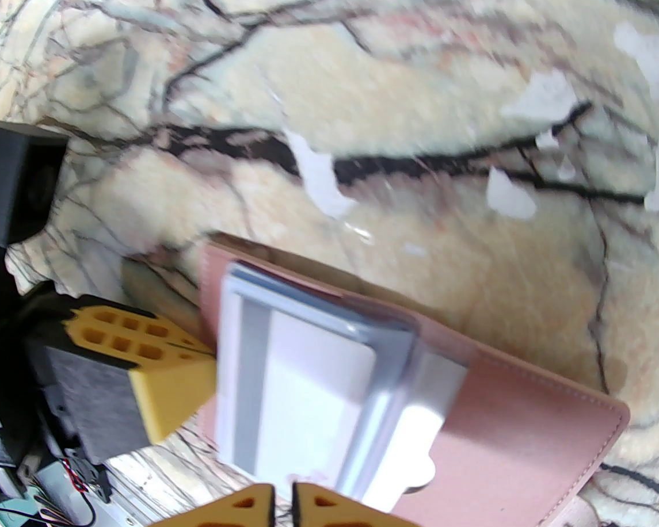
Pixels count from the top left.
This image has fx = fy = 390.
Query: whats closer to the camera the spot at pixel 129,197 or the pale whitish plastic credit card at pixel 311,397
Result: Pretty sure it's the pale whitish plastic credit card at pixel 311,397.
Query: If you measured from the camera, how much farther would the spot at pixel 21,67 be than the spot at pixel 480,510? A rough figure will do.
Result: The gap is 8 centimetres.
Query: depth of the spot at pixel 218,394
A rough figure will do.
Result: Roughly 14 centimetres from the viewpoint.
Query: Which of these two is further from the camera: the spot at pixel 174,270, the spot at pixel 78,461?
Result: The farther one is the spot at pixel 78,461.
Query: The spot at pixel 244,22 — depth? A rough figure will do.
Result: The spot at pixel 244,22 sits about 11 centimetres away.
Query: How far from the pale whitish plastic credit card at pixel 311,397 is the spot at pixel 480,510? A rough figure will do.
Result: That's roughly 8 centimetres.
